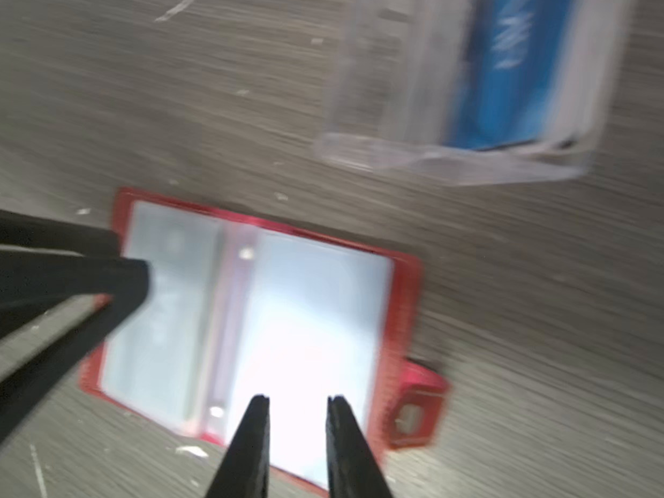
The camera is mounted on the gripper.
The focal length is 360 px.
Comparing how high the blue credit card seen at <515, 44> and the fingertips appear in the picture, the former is higher.
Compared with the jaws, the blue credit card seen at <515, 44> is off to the right.
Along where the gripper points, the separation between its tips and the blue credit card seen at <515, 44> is 5 centimetres.
